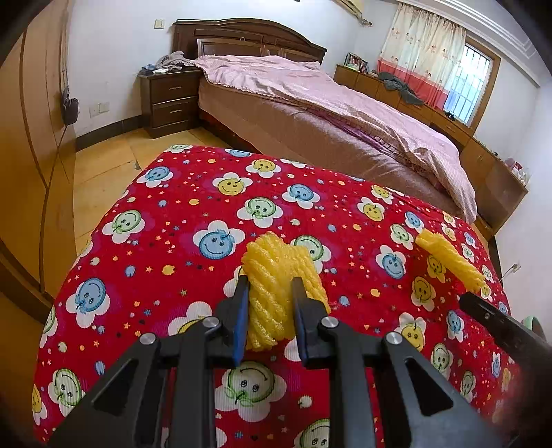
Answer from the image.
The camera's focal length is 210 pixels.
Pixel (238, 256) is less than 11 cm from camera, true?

No

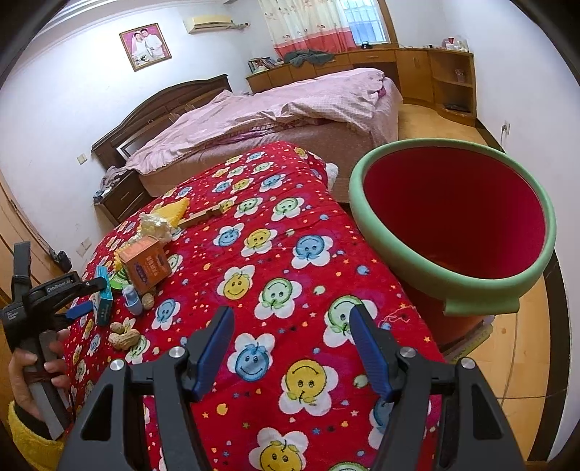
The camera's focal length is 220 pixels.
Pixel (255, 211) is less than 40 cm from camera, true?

Yes

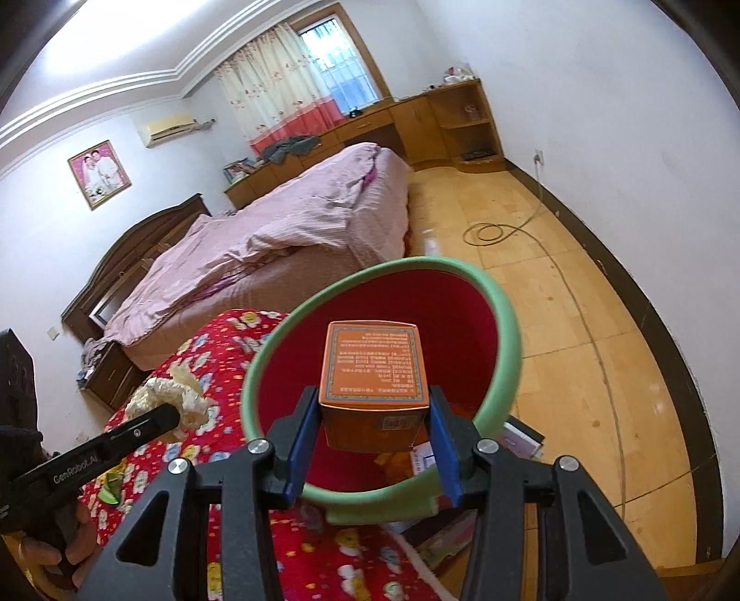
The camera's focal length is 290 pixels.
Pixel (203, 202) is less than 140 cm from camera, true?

No

